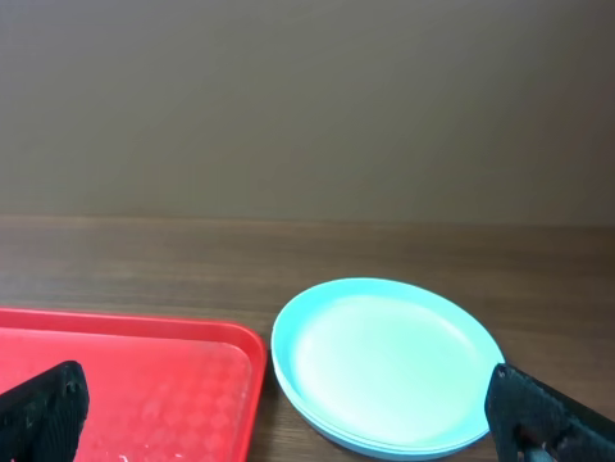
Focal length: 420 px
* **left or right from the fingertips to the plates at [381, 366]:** right
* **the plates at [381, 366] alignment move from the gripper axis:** 78 millimetres to the right, 178 millimetres down
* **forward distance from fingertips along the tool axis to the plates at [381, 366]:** 199 millimetres
